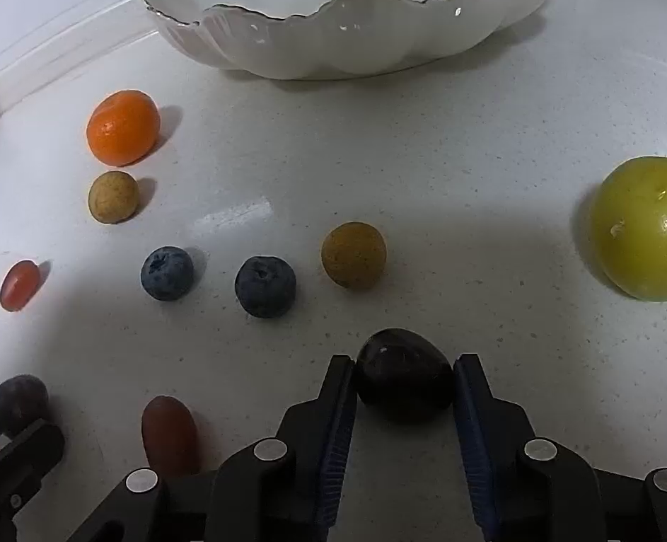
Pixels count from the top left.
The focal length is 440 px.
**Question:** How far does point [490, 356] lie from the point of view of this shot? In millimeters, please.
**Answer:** About 129 mm.

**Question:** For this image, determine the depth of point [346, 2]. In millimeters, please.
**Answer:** About 148 mm.

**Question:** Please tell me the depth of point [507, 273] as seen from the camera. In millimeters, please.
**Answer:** About 144 mm.

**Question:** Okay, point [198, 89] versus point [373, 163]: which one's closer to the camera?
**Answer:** Point [373, 163].

